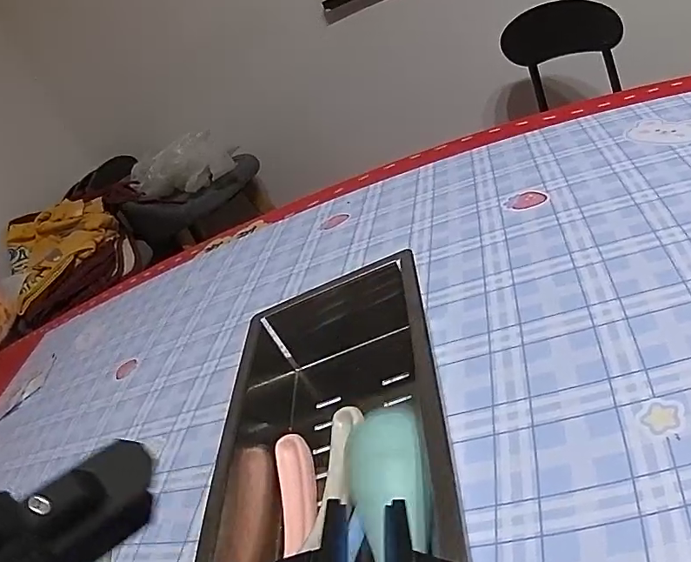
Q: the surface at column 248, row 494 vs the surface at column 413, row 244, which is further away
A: surface at column 413, row 244
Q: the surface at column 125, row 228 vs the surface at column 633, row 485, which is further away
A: surface at column 125, row 228
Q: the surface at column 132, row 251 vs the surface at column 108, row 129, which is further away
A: surface at column 108, row 129
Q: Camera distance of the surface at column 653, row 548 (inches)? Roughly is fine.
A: 5
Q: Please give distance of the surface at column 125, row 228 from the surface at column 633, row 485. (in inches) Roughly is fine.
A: 43
